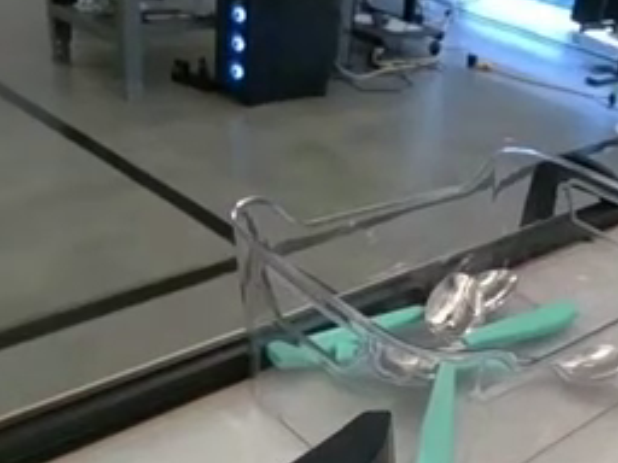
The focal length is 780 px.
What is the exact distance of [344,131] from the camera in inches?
133.07

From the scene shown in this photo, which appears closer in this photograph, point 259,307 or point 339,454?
point 339,454

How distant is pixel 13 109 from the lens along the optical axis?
3.302 m

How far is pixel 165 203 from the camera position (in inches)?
103.88

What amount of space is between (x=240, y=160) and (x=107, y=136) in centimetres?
50.5

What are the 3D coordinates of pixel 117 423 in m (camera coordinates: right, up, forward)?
(-0.097, -0.100, 0.422)

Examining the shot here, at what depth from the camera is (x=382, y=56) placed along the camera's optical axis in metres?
4.257

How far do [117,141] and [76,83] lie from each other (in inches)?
27.44

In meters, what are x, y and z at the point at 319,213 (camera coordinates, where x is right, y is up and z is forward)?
(0.047, 0.055, 2.623)

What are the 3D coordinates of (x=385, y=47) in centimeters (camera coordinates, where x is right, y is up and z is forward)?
(42.4, 97.9, 428.9)

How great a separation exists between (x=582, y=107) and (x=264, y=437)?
3.916 metres

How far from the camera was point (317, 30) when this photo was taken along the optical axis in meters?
3.597

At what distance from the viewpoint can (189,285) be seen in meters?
2.155

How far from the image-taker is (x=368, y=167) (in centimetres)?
303.3

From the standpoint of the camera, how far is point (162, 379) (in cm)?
44.2

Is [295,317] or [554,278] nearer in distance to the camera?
[295,317]

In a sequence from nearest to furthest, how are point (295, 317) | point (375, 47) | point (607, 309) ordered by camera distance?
1. point (295, 317)
2. point (607, 309)
3. point (375, 47)

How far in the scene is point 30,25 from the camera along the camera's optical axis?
4.367m

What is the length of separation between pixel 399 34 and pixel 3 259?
2641 mm

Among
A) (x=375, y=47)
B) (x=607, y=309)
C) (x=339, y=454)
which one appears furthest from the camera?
(x=375, y=47)

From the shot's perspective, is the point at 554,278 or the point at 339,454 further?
the point at 554,278

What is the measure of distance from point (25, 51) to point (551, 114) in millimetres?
2483

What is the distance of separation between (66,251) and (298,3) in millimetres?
1670
